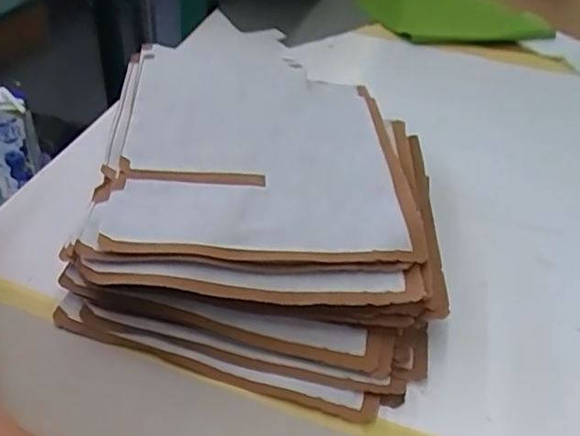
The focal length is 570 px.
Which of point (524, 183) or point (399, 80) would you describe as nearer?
point (399, 80)

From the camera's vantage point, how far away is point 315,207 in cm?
36.6

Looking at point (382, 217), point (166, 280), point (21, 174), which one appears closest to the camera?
point (166, 280)

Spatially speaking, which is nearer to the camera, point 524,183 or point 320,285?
point 320,285

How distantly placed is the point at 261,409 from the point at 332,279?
0.269 feet

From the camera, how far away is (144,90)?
0.48 meters

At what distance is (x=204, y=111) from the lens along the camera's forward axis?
44.0cm

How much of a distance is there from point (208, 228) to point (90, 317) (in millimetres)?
87

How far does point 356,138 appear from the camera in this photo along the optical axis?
1.405 ft

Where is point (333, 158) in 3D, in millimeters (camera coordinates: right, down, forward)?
(31, -42, 411)

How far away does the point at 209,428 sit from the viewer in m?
0.30

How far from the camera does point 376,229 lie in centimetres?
34.3

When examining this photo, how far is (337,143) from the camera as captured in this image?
0.43m

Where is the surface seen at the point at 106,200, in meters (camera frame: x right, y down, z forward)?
(-0.116, -0.011, 0.355)

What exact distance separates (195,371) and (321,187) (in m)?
0.15

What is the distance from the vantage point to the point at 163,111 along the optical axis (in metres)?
0.45

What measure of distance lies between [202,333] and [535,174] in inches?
23.15

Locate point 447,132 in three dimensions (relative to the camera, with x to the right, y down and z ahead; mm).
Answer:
(209, -113, 774)

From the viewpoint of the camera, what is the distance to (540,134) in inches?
28.13

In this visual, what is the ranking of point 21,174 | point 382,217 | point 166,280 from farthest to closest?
1. point 21,174
2. point 382,217
3. point 166,280

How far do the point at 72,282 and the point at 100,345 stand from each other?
42mm

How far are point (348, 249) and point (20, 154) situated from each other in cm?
52.9

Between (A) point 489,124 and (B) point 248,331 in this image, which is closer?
(B) point 248,331
